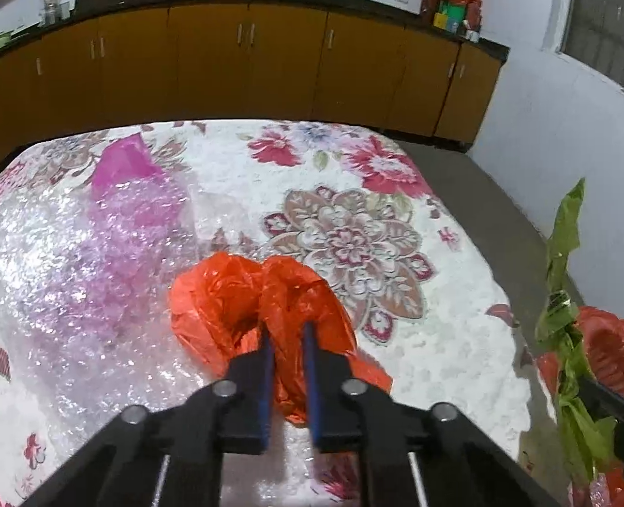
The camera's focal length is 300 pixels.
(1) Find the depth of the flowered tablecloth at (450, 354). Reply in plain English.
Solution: I'd estimate 159 millimetres.
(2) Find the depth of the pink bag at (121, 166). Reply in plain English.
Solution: I'd estimate 135 millimetres.
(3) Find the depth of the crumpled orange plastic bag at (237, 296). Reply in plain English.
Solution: I'd estimate 117 millimetres.
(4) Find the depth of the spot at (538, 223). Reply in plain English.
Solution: I'd estimate 1308 millimetres.
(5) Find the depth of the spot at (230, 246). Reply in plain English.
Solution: I'd estimate 193 millimetres.
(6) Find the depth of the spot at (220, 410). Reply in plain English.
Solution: I'd estimate 67 millimetres.
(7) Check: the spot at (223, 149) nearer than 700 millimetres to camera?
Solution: yes
